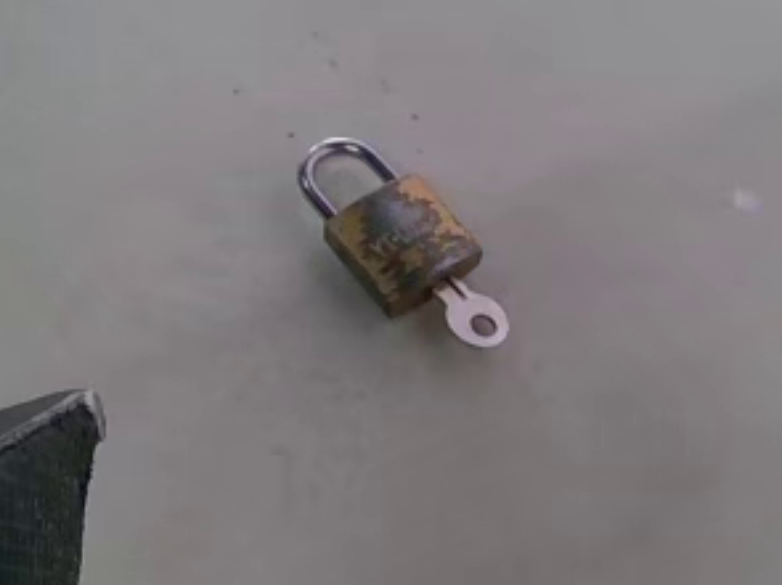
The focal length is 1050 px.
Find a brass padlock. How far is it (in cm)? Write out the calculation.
Pixel: (396, 236)
Edges: (360, 284), (447, 210)
Span in pixels = √((447 − 360)² + (284 − 210)²) = 114 px
Physical span ≈ 2.4 cm
Distance = focal length × physical span ÷ span in pixels = 1050 × 2.4 ÷ 114 = 22.1 cm
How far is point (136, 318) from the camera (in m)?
0.215
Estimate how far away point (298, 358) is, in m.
0.214
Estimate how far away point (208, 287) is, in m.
0.220
